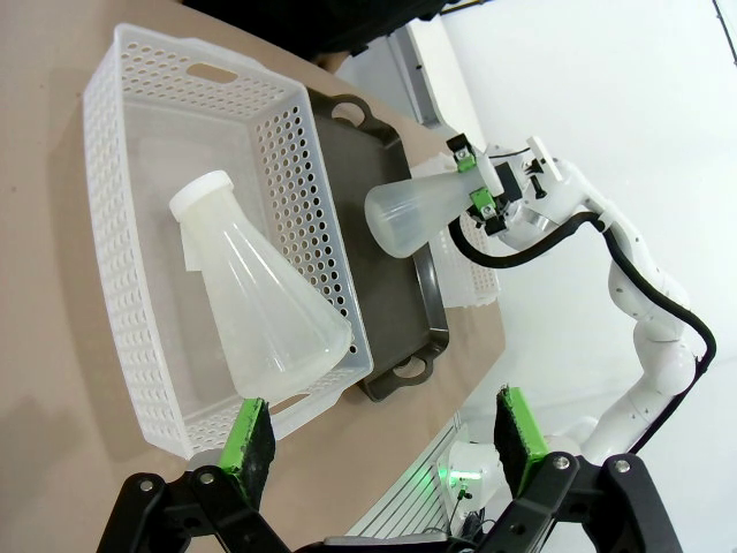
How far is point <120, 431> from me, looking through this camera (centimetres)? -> 23.6 centimetres.
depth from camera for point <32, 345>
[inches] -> Around 7.7 inches.
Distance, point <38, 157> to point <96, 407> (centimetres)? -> Approximately 17.6 centimetres.
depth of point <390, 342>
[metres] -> I'd say 0.568 metres.
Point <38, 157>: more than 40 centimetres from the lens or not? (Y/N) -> N
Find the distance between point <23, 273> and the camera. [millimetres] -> That's 199 millimetres.
